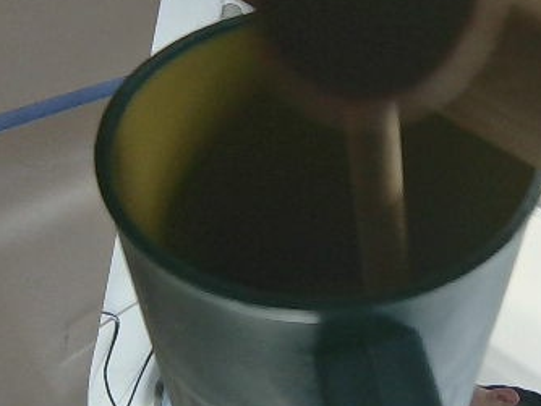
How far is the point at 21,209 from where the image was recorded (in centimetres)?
44.9

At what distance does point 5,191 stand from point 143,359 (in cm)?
56.8

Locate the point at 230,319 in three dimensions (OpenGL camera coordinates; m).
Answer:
(-0.005, -0.016, -0.107)

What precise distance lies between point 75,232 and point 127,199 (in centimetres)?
38.7

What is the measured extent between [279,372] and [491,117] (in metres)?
0.05

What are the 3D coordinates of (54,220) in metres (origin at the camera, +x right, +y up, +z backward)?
(-0.134, -0.011, -0.483)

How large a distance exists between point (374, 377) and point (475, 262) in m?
0.02

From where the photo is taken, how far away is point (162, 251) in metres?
0.11

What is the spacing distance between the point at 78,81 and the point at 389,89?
36.5 cm

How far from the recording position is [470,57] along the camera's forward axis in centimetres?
9.1

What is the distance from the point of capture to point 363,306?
0.329 ft

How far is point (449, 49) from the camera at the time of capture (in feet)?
0.29

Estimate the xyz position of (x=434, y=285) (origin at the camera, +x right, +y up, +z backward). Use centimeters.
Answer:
(2.3, -1.2, -10.4)

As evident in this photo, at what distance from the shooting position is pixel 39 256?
490 millimetres

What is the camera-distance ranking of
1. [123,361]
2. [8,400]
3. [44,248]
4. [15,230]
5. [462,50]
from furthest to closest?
[123,361], [8,400], [44,248], [15,230], [462,50]

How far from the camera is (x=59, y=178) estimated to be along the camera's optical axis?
46.2 centimetres

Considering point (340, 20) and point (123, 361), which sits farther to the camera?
point (123, 361)

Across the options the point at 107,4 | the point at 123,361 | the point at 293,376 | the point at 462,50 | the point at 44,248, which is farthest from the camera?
the point at 123,361

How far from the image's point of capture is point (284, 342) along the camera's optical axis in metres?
0.11

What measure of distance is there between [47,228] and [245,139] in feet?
1.14

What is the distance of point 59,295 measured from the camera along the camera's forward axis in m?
0.53

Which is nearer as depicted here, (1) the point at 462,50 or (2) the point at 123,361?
(1) the point at 462,50

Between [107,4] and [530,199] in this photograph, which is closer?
[530,199]
